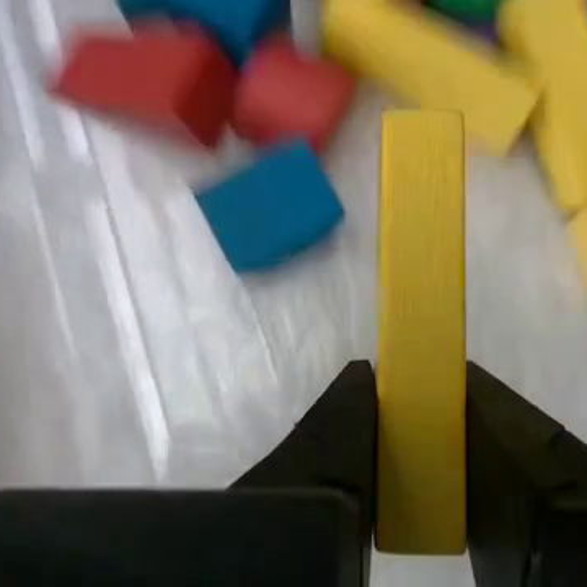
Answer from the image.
Along its longest axis, the long yellow block near [419, 374] measures 3 inches.
